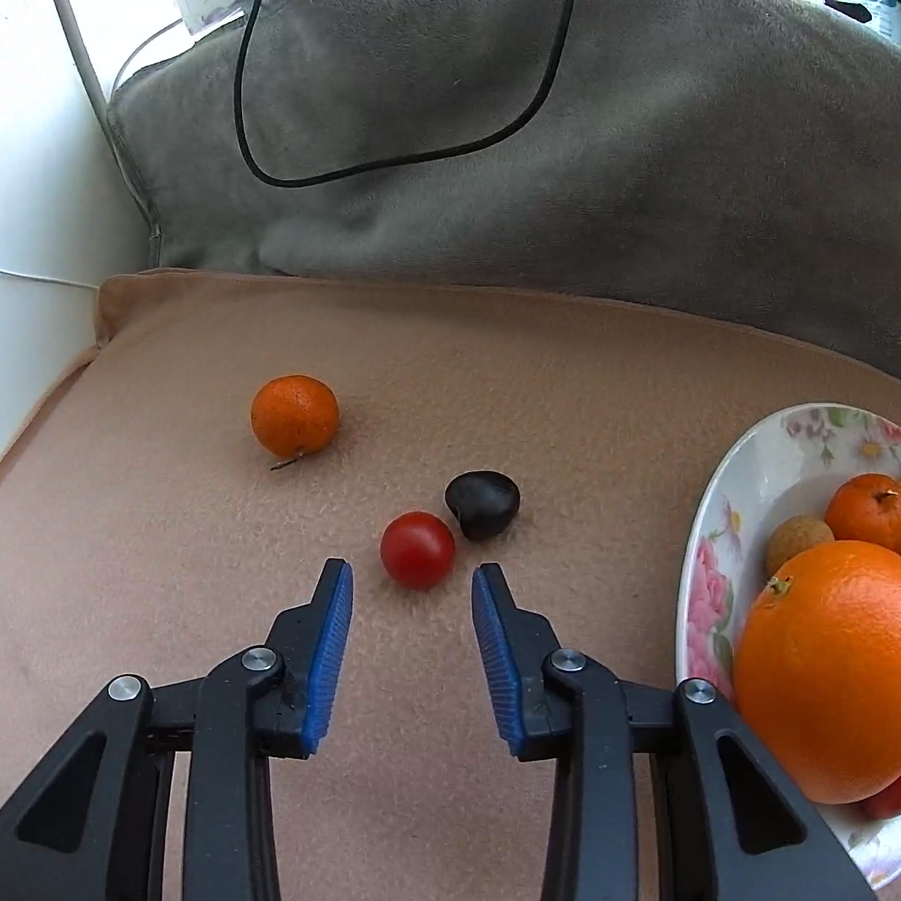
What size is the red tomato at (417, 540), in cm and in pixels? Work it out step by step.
Physical size ≈ 2.5 cm
Opposite edges: (417, 511), (417, 589)
Size in the image = 589 - 511 = 78 px
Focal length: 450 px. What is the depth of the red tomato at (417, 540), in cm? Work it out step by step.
Distance = focal length * physical size / size in the image = 450 * 2.5 / 78 = 14.4 cm
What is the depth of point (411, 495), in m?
0.17
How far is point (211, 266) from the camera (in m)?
0.30
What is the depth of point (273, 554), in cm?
16.8
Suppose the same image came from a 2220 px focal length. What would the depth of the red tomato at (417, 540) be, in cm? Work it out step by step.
Distance = focal length * physical size / size in the image = 2220 * 2.5 / 78 = 71.2 cm
